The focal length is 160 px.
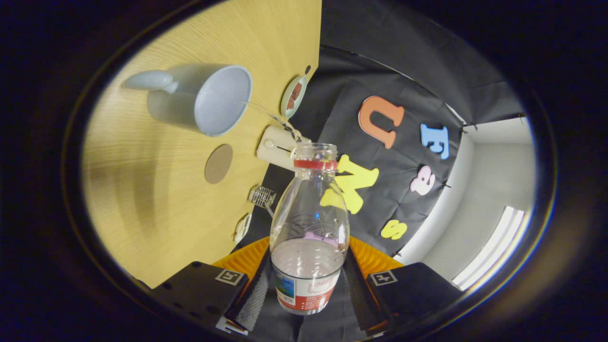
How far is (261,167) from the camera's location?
72.2cm

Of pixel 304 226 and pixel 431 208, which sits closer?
pixel 304 226

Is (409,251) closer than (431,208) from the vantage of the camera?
No

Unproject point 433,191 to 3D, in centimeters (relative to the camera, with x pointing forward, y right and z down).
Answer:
(100.9, 107.2, 14.6)

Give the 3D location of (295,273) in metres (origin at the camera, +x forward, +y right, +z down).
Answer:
(0.090, -0.009, 0.078)

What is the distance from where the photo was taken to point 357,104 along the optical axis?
78.3cm

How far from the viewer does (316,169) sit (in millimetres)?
100

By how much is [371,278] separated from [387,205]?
3.575 feet

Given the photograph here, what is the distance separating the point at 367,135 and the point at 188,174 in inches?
34.76

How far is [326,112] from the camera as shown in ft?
2.583

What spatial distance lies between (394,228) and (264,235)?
3.330 feet

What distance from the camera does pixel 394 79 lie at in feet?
2.311

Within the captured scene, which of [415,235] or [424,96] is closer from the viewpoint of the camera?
[424,96]

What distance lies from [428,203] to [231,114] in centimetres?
147.6

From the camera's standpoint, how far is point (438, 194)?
1.022 m

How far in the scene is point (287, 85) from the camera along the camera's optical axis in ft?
1.541

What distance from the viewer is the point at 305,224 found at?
9.5cm
